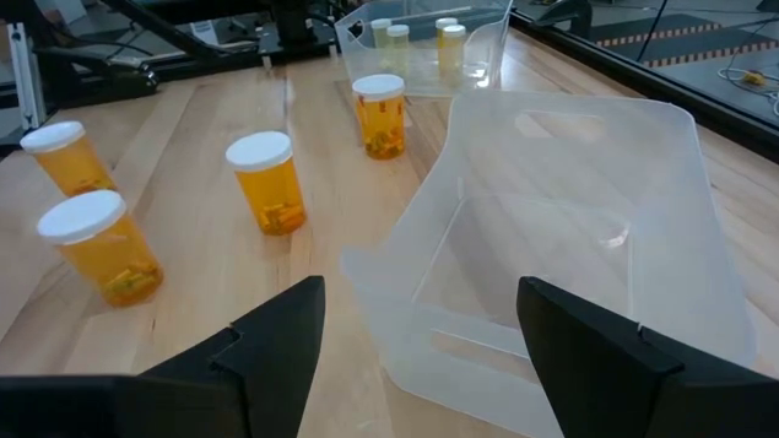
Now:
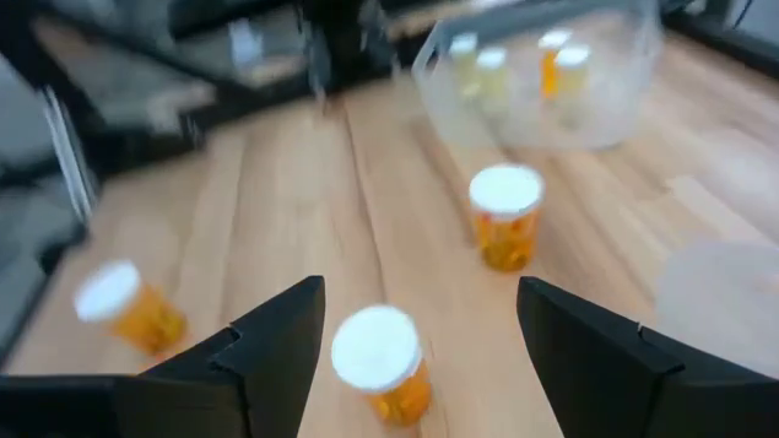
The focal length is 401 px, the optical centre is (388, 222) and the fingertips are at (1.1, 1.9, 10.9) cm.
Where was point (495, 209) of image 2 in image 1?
[367, 92]
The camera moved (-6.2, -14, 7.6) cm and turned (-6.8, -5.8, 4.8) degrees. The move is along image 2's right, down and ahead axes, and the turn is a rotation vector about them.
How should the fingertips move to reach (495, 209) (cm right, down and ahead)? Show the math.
Same point in image 1: (367, 92)
Lens distortion: small
Corrected for the turn = (367, 92) rotated by (6.8, 5.8, -4.8) degrees = (394, 38)
Shift in y = 38 - 209 = -171 px
Pixels from centre = 38 - 222 = -184 px
Depth = (focal length * move down - pixels from centre * move ahead) / shift = (401 * (-14) - (-184) * 7.6) / (-171) = (-5614 - (-1398.4)) / (-171) = -4215.6 / (-171) = 24.7 cm
Right of the camera = (x - centre x) * depth / focal length = (495 - 388) * 24.7 / 401 = 6.6 cm
Down from the camera = (y - centre y) * depth / focal length = (209 - 222) * 24.7 / 401 = -0.8 cm
Offset = (right, down, depth) - fingertips = (6.6, -0.8, 24.7) - (1.1, 1.9, 10.9) = (5.5, -2.7, 13.8) cm
If I closed now, would that point be between the fingertips? no
